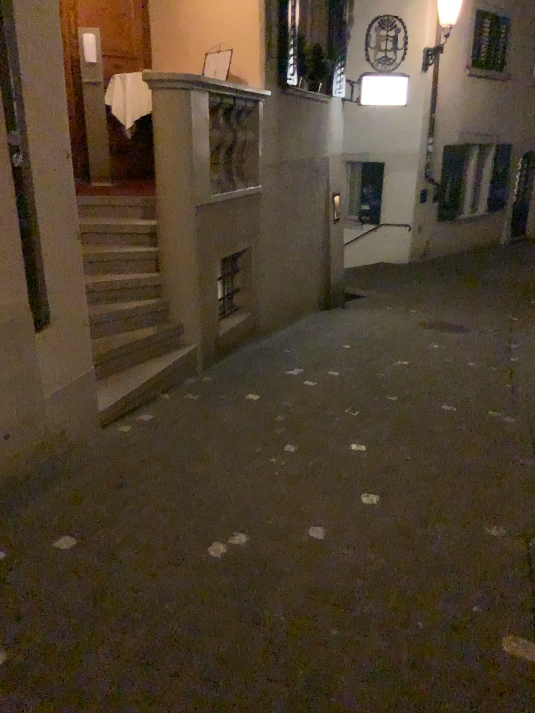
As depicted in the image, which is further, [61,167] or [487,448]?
[487,448]

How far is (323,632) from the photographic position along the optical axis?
6.68 ft

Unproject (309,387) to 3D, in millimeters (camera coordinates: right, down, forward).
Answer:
(349, 313, 4785)

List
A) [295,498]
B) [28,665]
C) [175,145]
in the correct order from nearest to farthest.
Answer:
[28,665]
[295,498]
[175,145]

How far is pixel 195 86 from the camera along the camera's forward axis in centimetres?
427

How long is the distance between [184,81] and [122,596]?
3560 mm

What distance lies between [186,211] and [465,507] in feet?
9.62

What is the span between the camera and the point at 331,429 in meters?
3.96

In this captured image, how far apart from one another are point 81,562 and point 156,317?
2.69m

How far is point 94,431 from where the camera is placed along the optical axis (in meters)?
3.57

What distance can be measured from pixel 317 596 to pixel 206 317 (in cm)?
303

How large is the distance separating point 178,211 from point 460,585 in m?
3.34

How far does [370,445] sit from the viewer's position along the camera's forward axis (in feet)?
12.3

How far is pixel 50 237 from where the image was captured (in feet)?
9.88

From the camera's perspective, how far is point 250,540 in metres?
2.56

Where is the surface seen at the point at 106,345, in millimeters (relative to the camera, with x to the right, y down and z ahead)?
(-1169, -24, 4289)

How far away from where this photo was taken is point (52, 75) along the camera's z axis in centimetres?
285

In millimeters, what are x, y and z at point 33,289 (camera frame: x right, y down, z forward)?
(-1170, -297, 2957)

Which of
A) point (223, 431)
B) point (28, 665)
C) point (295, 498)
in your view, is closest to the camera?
point (28, 665)

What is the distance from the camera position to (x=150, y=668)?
1.81 meters

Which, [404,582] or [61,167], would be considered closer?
[404,582]

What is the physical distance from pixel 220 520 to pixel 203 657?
2.81 ft

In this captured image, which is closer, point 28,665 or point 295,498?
point 28,665
